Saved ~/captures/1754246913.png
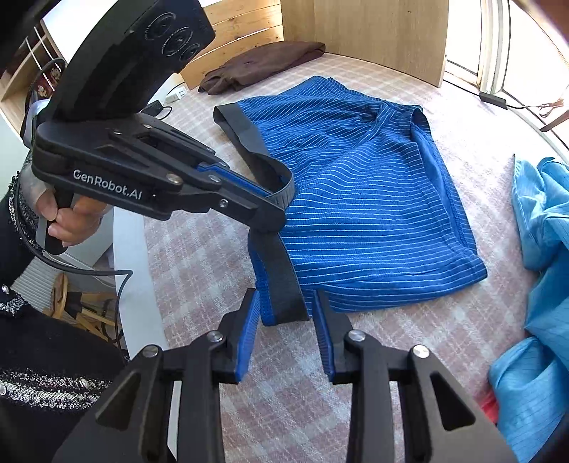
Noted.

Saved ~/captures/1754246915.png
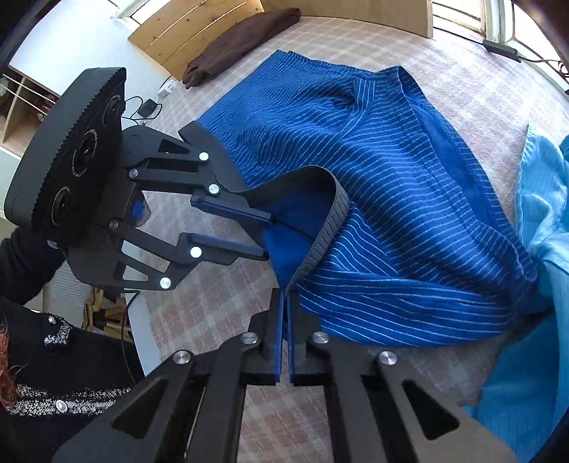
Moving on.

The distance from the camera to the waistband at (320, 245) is 124 millimeters.
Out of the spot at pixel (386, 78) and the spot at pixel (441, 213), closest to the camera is the spot at pixel (441, 213).
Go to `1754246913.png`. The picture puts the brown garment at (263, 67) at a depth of 378 millimeters.
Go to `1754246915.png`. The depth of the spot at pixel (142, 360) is 229 millimeters.
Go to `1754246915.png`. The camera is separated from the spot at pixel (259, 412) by 142 millimeters.
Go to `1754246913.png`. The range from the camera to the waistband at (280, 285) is 140 millimeters.
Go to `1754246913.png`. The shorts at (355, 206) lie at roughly 175 millimeters from the camera.
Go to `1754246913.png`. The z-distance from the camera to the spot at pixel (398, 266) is 147 millimeters.
